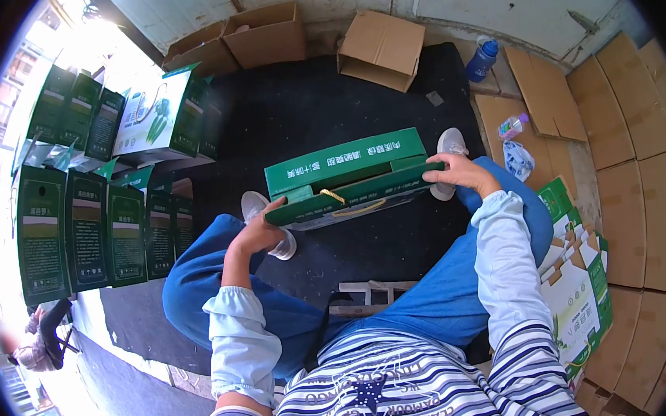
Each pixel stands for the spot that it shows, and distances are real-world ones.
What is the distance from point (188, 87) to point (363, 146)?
552 mm

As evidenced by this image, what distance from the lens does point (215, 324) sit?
289 millimetres

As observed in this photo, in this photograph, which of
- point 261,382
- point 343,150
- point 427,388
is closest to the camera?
point 427,388

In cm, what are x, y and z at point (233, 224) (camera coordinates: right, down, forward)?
(-23.1, 3.6, 52.8)

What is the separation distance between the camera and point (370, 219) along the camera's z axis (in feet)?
2.46

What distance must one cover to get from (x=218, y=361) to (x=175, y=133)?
60.0 centimetres

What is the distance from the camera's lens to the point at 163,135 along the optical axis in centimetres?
54.8

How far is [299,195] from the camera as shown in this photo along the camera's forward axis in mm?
496

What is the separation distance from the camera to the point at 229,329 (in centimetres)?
28.4

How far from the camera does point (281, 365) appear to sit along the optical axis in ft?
1.23

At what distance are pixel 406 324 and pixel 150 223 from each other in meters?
0.71

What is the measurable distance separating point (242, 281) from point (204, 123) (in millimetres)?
607

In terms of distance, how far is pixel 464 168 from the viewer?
1.232ft

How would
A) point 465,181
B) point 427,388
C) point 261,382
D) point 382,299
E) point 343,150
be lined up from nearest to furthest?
point 427,388 < point 261,382 < point 465,181 < point 343,150 < point 382,299

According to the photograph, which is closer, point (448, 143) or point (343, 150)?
point (343, 150)

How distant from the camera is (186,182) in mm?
747

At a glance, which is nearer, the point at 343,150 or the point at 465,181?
the point at 465,181

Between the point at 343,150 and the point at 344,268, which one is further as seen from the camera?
the point at 344,268

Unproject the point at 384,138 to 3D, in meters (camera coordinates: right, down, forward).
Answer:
(0.109, -0.151, 0.500)

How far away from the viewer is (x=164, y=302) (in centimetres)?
30.1

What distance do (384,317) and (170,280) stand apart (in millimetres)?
400

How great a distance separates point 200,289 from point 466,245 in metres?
0.47

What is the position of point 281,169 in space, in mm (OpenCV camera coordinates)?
(-110, -85, 510)
